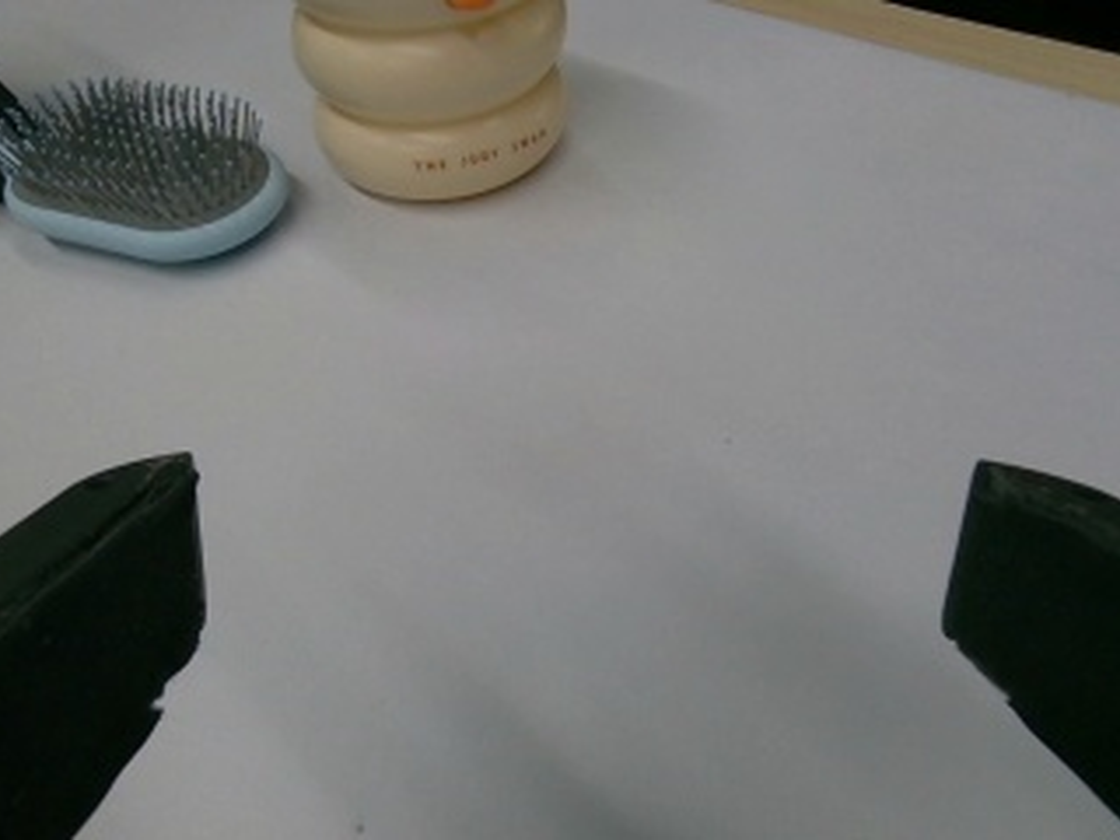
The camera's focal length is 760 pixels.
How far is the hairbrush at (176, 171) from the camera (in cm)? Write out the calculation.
Physical size: about 11.0 cm
Edges: (1, 171), (281, 171)
Size in pixels = 281 - 1 = 280 px
Depth = focal length * physical size / size in pixels = 760 * 11.0 / 280 = 29.9 cm
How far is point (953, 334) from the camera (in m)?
0.23
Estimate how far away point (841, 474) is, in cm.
20.0
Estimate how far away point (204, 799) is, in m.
0.16
